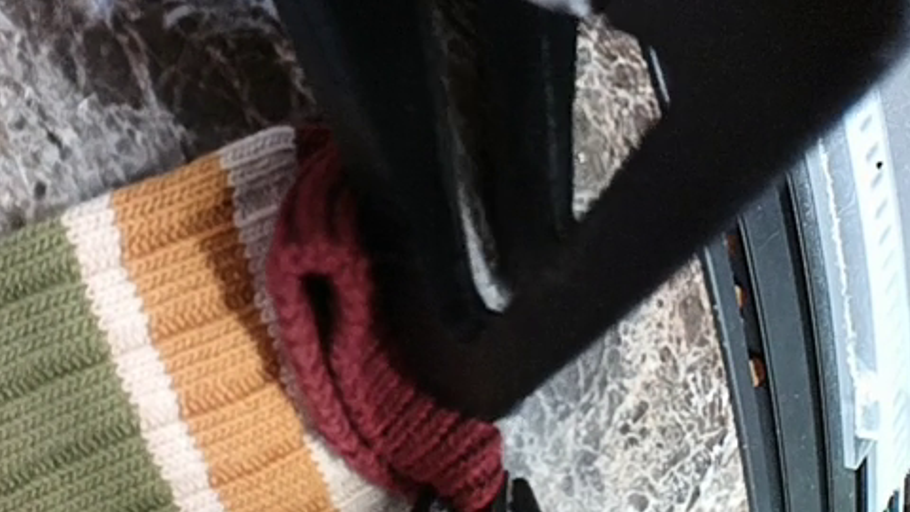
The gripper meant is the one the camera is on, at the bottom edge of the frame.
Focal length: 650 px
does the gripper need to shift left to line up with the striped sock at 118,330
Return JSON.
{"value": true}
